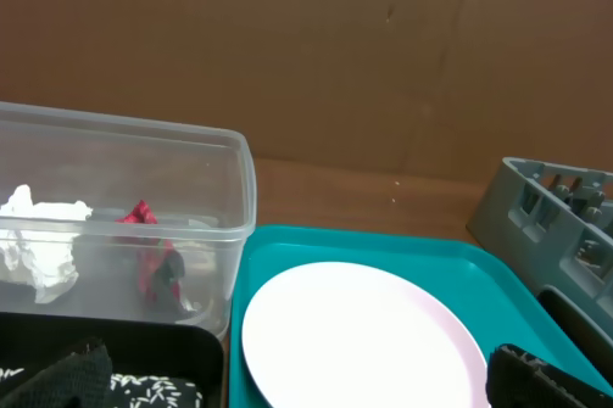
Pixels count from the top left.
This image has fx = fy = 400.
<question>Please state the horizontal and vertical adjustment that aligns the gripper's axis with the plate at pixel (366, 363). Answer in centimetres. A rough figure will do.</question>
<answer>right 5, down 16</answer>
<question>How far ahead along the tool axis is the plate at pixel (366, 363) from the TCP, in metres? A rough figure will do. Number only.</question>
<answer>0.15</answer>
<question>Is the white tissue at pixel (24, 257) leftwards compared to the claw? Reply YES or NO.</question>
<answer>YES.</answer>
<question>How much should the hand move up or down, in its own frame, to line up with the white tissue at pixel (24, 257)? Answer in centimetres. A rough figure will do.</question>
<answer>down 5</answer>
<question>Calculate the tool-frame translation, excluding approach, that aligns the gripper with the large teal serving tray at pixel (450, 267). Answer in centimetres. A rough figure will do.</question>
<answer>right 17, down 17</answer>
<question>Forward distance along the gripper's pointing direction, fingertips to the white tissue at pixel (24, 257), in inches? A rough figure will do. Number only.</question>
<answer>5</answer>
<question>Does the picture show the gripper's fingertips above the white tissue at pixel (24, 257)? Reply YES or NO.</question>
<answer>NO.</answer>
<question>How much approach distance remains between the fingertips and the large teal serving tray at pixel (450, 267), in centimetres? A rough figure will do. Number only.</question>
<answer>31</answer>
